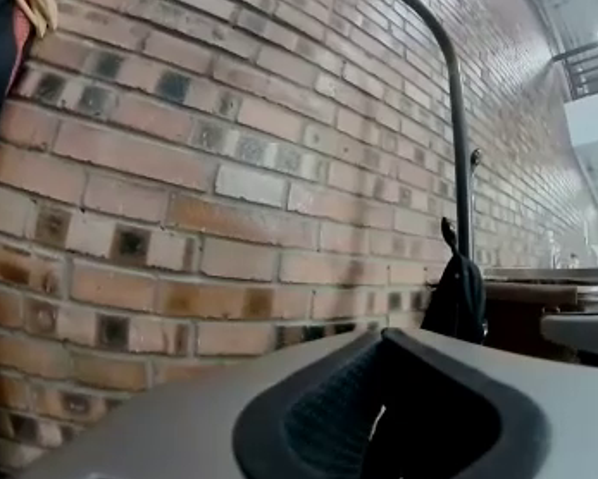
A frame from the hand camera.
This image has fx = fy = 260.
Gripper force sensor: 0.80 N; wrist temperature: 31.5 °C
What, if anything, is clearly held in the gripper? Nothing clearly visible
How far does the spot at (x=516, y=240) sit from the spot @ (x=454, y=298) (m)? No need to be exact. roughly 0.94 m
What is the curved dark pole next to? The curved dark pole is next to the brick wall.
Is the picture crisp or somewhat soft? Somewhat soft and hazy
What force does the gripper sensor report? The gripper force sensor reports 0.80 N.
